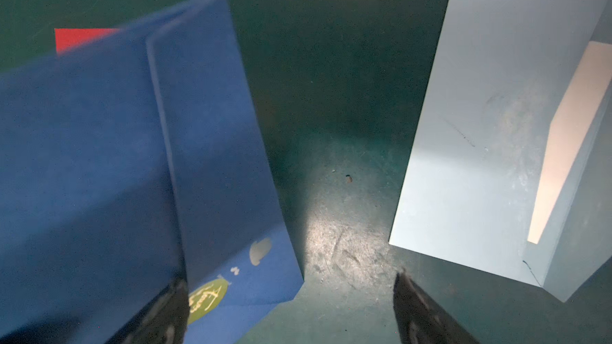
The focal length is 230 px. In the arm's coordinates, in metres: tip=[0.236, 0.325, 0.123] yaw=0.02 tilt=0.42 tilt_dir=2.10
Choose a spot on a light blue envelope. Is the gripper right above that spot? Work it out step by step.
Light blue envelope: pixel (469, 154)
Where the gripper would land: (313, 210)
Error right in the picture ≈ 0.114 m
Error up in the picture ≈ 0.048 m
Picture right, in the arm's axes = (cos(yaw), sin(yaw)) = (cos(0.02), sin(0.02)) = (1.000, 0.020)
Picture up, in the arm's axes = (-sin(yaw), cos(yaw)) = (-0.020, 1.000)
Move = error right × picture right + error up × picture up = 0.114 × (1.000, 0.020) + 0.048 × (-0.020, 1.000) = (0.113, 0.050) m
New position = tip + move = (0.236, 0.325) + (0.113, 0.050) = (0.349, 0.375) m
Distance to move = √(0.113² + 0.050²) = 0.124 m
Lined up (within 0.02 m)? 0.124 ≥ 0.02, so no
